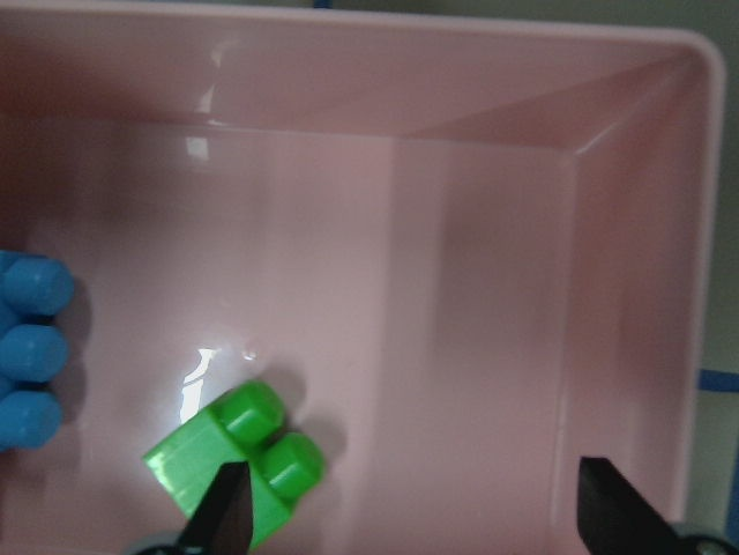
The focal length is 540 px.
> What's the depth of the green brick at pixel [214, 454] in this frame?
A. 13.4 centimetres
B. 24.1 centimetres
B.
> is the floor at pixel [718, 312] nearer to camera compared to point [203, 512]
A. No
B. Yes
A.
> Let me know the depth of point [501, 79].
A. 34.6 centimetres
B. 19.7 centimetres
B.
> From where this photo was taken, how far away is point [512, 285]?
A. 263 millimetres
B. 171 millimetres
A.
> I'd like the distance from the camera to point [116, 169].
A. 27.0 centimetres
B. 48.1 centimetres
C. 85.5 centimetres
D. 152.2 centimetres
A.
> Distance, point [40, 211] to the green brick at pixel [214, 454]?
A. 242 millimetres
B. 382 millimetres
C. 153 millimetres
C.
